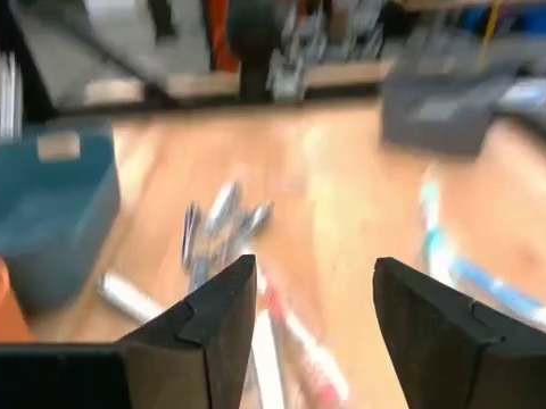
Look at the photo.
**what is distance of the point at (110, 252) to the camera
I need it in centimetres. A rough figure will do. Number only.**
35

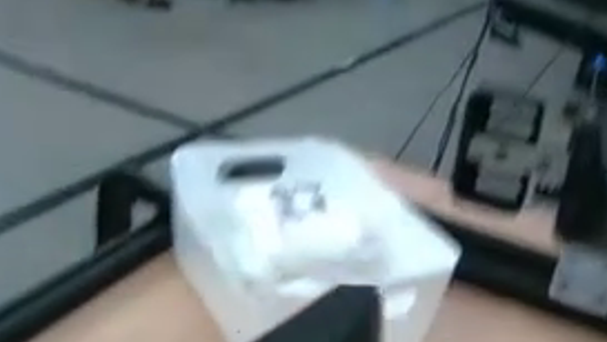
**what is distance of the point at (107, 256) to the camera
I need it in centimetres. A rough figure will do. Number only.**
54

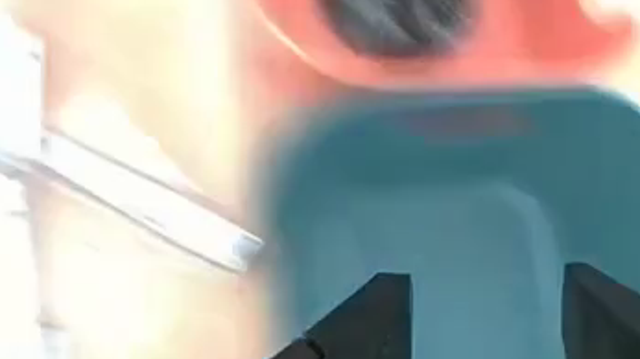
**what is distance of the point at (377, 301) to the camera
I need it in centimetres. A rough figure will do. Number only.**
9

